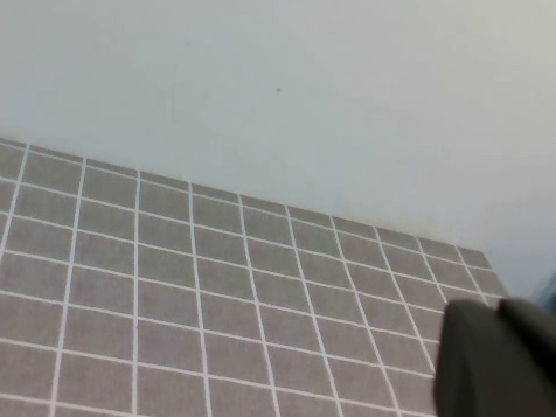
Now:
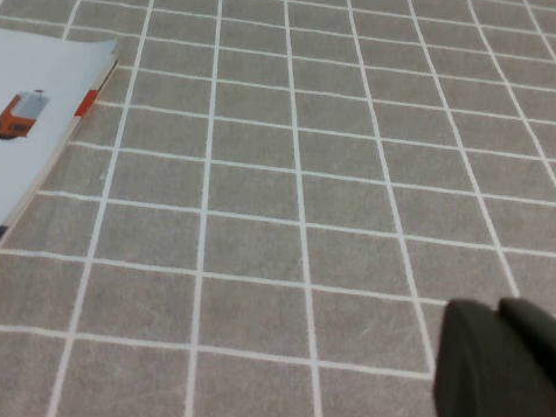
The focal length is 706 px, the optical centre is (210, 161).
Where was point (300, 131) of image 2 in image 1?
[64, 354]
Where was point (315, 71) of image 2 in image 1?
[92, 283]
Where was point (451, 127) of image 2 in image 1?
[201, 352]
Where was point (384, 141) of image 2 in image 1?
[140, 367]
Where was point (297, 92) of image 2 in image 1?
[71, 308]
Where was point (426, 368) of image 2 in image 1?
out of view
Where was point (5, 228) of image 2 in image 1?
out of view
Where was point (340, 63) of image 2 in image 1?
[117, 274]
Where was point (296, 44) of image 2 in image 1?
[79, 250]
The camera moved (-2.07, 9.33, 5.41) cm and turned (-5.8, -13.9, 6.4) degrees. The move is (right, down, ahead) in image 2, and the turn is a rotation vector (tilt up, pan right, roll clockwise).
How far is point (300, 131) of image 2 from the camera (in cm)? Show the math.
Match in image 1: (64, 354)
Lens distortion: small
Corrected for the turn = (64, 354) rotated by (5.8, 13.9, -6.4) degrees = (256, 281)
Parallax in y = 281 - 131 = 150 px
Pixels from centre = 281 - 161 = 120 px
Depth = (focal length * move down - pixels from centre * move ahead) / parallax = (706 * 9.33 - 120 * 5.41) / 150 = (6586.98 - 649.2) / 150 = 5937.78 / 150 = 39.6 cm
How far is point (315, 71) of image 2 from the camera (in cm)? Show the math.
Match in image 1: (92, 283)
Lens distortion: small
Corrected for the turn = (92, 283) rotated by (5.8, 13.9, -6.4) degrees = (275, 212)
Parallax in y = 212 - 71 = 141 px
Pixels from centre = 212 - 161 = 51 px
Depth = (focal length * move down - pixels from centre * move ahead) / parallax = (706 * 9.33 - 51 * 5.41) / 141 = (6586.98 - 275.91) / 141 = 6311.07 / 141 = 44.8 cm
